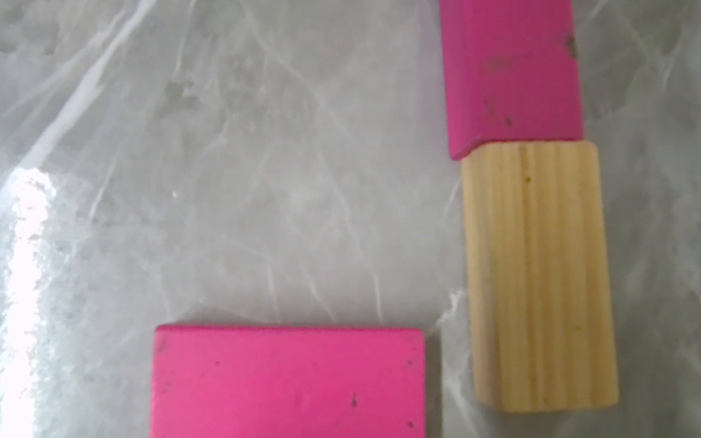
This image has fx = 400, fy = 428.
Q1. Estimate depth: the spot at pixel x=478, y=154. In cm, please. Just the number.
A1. 10.6

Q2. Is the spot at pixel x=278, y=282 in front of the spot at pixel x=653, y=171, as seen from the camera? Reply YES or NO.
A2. YES

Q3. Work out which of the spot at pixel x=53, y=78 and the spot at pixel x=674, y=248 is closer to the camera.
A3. spot at pixel x=53, y=78

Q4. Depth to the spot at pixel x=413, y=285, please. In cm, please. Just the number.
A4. 10.8

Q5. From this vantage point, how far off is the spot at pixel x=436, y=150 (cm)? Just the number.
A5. 11.6

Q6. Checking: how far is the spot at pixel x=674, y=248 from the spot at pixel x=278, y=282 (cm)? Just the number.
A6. 11.2

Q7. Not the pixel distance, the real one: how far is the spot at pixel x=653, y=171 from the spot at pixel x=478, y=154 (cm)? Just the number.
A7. 5.9

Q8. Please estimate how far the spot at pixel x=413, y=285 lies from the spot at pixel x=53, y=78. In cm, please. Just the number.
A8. 10.7

